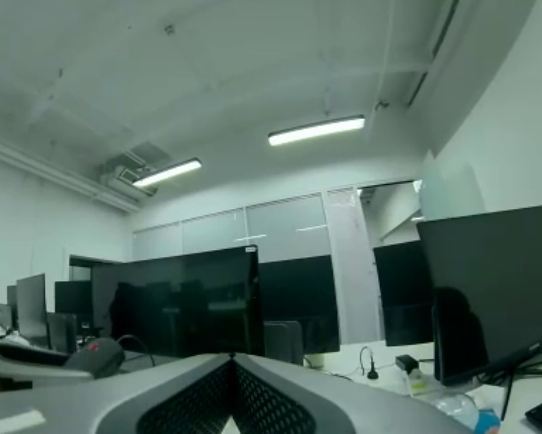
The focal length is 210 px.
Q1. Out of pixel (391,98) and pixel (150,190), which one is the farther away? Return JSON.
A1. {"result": "pixel (150,190)"}

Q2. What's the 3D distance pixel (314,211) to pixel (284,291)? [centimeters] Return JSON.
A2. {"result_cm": 225}

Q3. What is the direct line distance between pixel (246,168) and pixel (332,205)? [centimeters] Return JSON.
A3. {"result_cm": 139}

